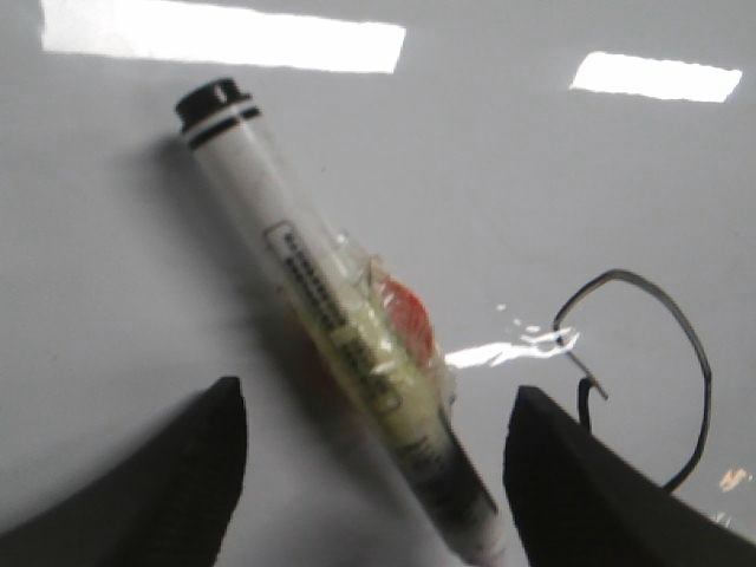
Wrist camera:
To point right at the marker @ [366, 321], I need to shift 0.2 centimeters left and 1.8 centimeters up.
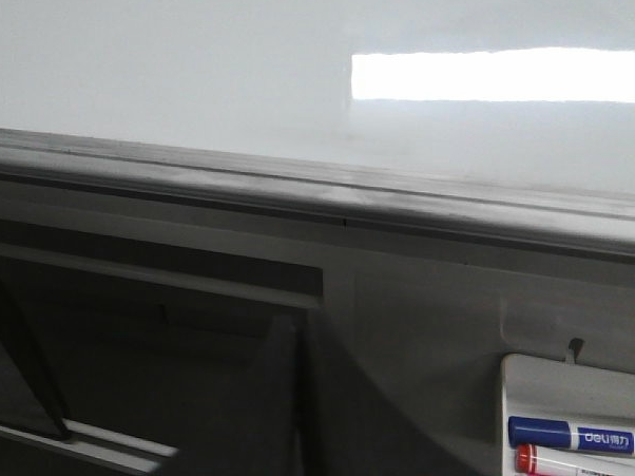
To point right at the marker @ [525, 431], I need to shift 13.2 centimeters right and 15.5 centimeters down.
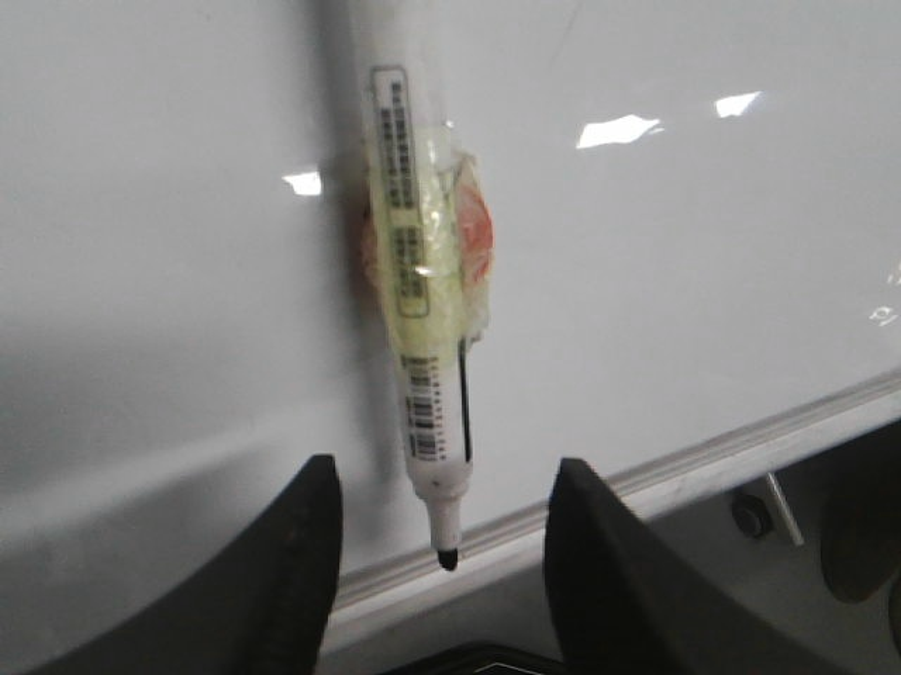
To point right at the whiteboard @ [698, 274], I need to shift 7.3 centimeters right and 1.1 centimeters up.
